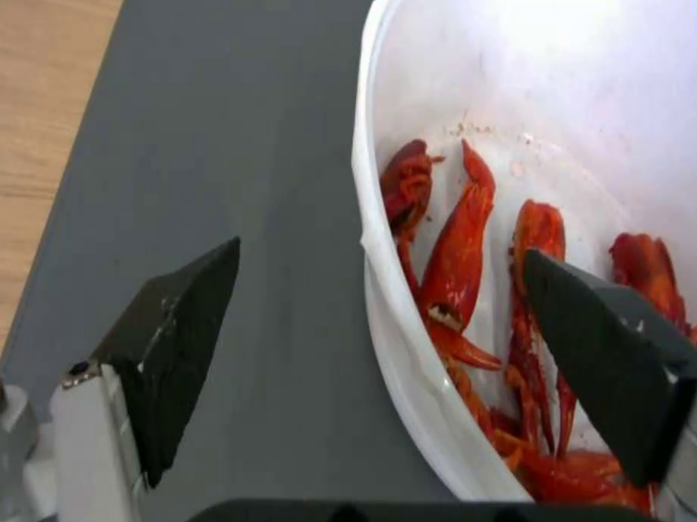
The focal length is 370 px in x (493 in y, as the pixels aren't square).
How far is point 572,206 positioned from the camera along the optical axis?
8.95 inches

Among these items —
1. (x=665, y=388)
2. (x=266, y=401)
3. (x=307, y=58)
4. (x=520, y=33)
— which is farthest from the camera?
(x=307, y=58)

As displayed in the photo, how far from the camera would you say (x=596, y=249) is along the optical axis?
22.0cm

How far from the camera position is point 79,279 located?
18.6 cm

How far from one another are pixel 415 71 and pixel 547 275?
11.9 cm

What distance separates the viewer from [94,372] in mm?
73

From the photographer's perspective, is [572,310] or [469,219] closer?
[572,310]

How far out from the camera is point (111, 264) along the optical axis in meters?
0.191

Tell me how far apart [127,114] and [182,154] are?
0.042 meters

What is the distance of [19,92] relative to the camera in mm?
228

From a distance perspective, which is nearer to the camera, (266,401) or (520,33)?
(266,401)

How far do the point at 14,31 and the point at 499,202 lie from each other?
324 millimetres

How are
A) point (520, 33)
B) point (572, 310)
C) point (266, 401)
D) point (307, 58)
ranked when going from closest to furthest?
point (572, 310) → point (266, 401) → point (520, 33) → point (307, 58)

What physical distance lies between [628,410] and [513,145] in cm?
18.0

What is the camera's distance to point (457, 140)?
0.231 meters

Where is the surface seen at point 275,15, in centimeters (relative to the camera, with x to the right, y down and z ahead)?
(-5.5, -13.9, 28.0)

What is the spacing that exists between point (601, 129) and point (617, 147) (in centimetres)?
1.2

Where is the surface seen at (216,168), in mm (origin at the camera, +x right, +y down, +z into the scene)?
(-77, -41, 219)

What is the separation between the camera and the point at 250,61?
256 mm

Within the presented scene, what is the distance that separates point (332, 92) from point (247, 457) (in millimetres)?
183

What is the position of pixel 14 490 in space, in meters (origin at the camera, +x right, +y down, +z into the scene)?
(-0.062, 0.032, 0.069)

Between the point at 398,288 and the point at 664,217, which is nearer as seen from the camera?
the point at 398,288

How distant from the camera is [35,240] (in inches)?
7.67
